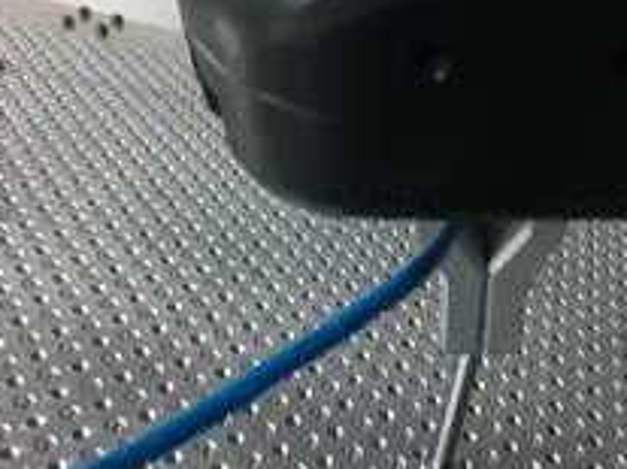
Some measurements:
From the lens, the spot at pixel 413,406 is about forty-four centimetres away.
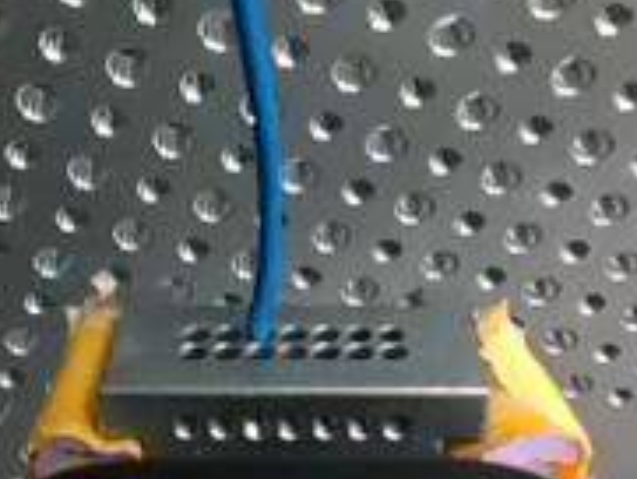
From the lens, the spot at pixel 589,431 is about thirty centimetres away.
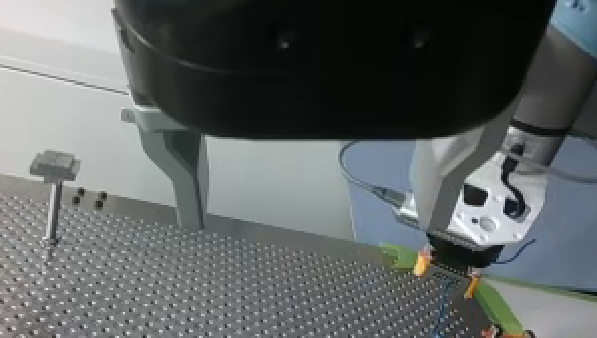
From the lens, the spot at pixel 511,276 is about ninety-eight centimetres away.
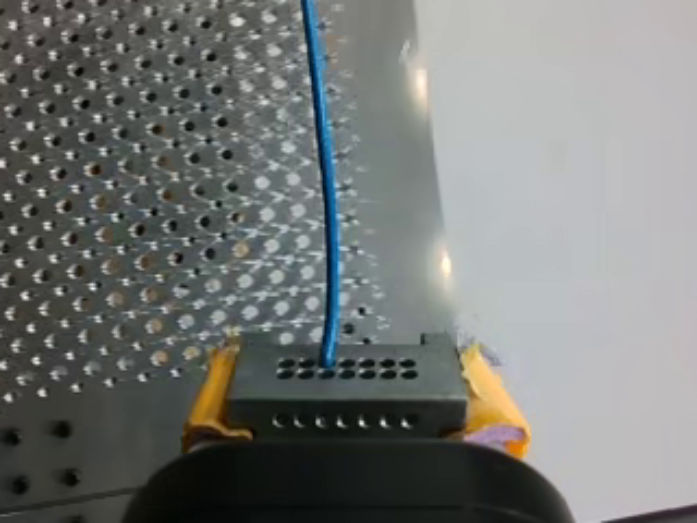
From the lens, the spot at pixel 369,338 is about forty-two centimetres away.
